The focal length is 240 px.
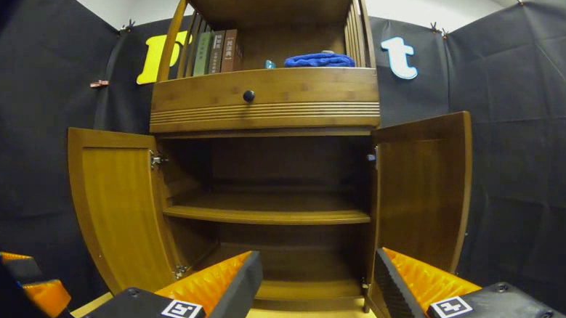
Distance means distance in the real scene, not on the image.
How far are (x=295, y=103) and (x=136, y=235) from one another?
1.607 ft

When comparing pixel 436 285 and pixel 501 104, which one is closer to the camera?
pixel 436 285

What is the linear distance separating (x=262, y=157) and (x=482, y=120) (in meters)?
1.057

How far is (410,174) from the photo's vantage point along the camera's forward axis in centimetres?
33.3

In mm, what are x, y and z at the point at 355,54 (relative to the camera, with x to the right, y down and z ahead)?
(227, -386, 660)

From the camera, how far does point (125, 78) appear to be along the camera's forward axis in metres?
0.944

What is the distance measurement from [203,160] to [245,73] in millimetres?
460

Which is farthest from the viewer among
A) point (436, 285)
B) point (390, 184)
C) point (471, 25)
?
point (471, 25)

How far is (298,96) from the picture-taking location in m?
0.485

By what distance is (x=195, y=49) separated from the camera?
715 millimetres

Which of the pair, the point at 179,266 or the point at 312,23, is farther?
the point at 312,23

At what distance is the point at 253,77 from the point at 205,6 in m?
0.509

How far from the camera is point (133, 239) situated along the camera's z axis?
40.7cm

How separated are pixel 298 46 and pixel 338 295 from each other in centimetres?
104.0

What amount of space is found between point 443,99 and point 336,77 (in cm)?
95.6

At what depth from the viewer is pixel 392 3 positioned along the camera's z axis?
3.458ft

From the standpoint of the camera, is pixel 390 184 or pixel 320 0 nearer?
pixel 390 184

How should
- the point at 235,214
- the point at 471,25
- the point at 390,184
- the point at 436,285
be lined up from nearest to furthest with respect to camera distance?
1. the point at 436,285
2. the point at 390,184
3. the point at 235,214
4. the point at 471,25

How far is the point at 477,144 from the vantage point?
84.1 centimetres

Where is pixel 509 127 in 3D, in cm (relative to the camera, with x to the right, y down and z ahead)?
(96.5, -14.5, 63.8)

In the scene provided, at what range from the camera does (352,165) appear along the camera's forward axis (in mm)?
883

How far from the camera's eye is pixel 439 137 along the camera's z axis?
0.247 m

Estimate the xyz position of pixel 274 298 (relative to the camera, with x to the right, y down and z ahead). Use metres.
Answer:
(-0.040, 0.448, 0.552)
